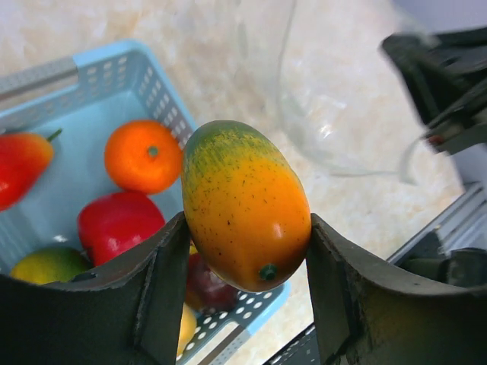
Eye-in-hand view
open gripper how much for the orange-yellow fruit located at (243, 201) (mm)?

51 mm

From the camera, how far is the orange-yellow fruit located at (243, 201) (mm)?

112 mm

